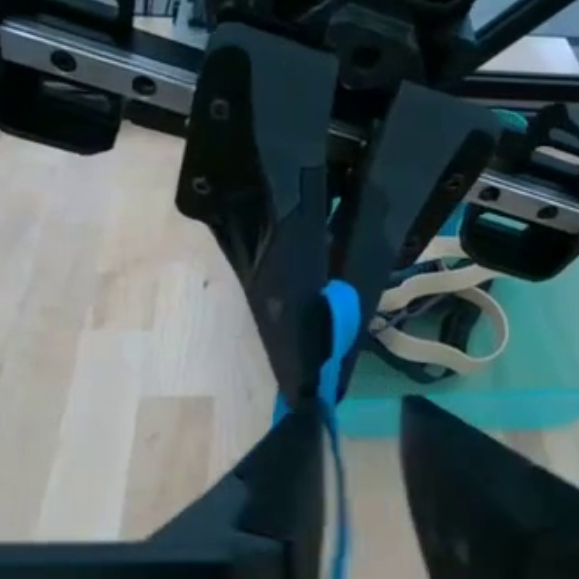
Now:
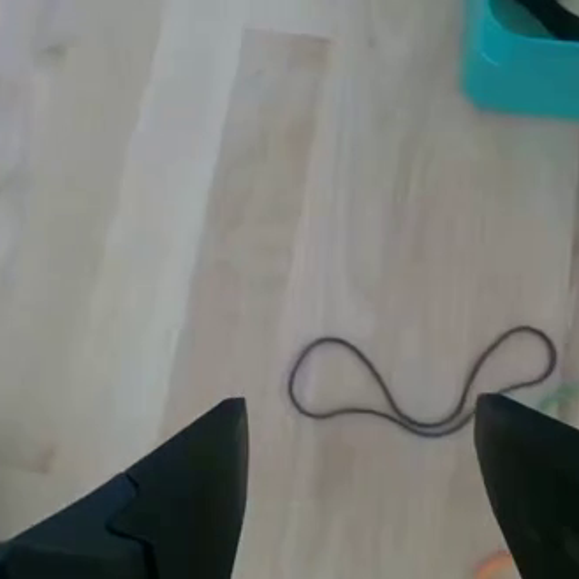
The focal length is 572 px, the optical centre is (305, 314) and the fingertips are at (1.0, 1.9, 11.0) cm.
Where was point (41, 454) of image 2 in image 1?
out of view
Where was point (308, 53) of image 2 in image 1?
[196, 412]
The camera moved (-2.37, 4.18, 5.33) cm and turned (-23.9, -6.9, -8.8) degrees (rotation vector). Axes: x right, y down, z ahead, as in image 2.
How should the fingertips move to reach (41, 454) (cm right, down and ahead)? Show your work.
In image 1: out of view, so can't triangulate
Depth by eye ~ 26.5 cm
Right of the camera = (x - centre x) * depth / focal length = (41 - 305) * 26.5 / 572 = -12.2 cm
Down from the camera = (y - centre y) * depth / focal length = (454 - 314) * 26.5 / 572 = 6.5 cm
From the fingertips = (right, down, depth) - fingertips = (-12.2, 6.5, 26.5) - (1.0, 1.9, 11.0) = (-13.2, 4.6, 15.5) cm
Between the fingers? no
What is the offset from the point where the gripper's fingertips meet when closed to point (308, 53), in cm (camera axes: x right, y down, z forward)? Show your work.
In image 1: (196, 412)
Lens distortion: small
Corrected for the turn = (196, 412) rotated by (23.9, 6.9, 8.8) degrees = (270, 158)
Shift in y = 158 - 53 = 105 px
Pixels from centre = 158 - 314 = -156 px
Depth = (focal length * move down - pixels from centre * move ahead) / shift = (572 * 4.18 - (-156) * 5.33) / 105 = (2390.96 - (-831.48)) / 105 = 3222.44 / 105 = 30.7 cm
Right of the camera = (x - centre x) * depth / focal length = (308 - 305) * 30.7 / 572 = 0.2 cm
Down from the camera = (y - centre y) * depth / focal length = (53 - 314) * 30.7 / 572 = -14.0 cm
From the fingertips = (right, down, depth) - fingertips = (0.2, -14.0, 30.7) - (1.0, 1.9, 11.0) = (-0.8, -15.9, 19.7) cm
Between the fingers? no
